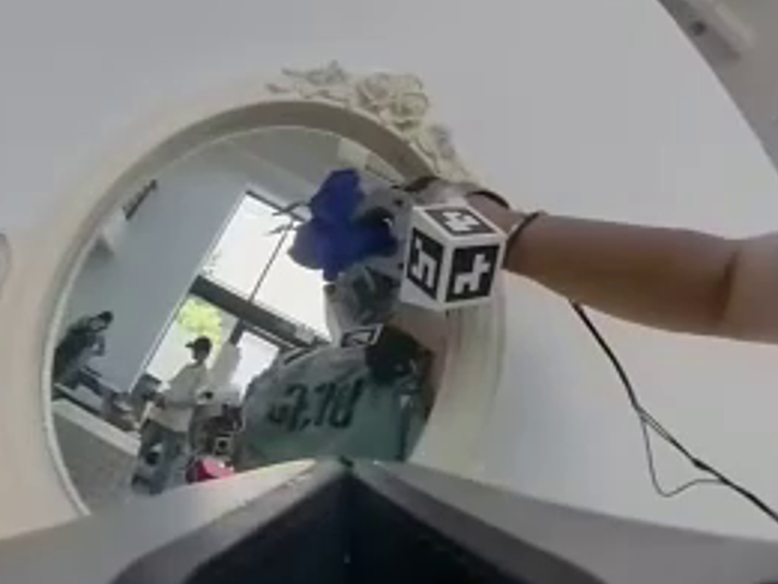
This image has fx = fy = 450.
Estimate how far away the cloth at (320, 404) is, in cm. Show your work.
Actual size ≈ 21.2 cm
Endpoints: (243, 409), (422, 399)
Apparent size = √((422 - 243)² + (409 - 399)²) = 179 px
Distance from the camera = focal length × actual size / apparent size = 450 × 21.2 / 179 = 53.3 cm
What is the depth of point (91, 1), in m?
0.520
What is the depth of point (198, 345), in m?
0.483
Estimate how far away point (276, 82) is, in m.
0.558
